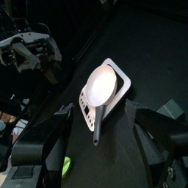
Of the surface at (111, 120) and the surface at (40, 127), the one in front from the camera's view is the surface at (40, 127).
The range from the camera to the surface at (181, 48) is 347 millimetres.
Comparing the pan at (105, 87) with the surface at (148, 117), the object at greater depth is the pan at (105, 87).
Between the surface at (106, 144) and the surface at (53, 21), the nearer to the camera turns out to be the surface at (106, 144).
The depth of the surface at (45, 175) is 76 millimetres.
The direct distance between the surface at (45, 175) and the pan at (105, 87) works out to 321 millimetres.
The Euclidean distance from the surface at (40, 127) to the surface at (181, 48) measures 417 millimetres.
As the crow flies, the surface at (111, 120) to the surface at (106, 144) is 61 millimetres.
